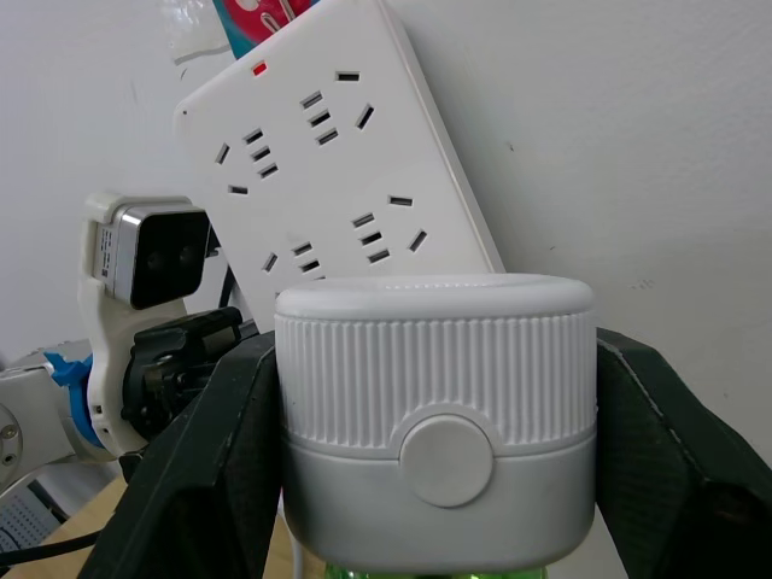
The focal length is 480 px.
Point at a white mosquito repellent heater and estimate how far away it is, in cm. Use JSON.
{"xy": [438, 392], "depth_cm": 7.0}
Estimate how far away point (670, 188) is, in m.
0.174
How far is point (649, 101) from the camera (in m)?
0.165
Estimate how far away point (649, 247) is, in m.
0.188
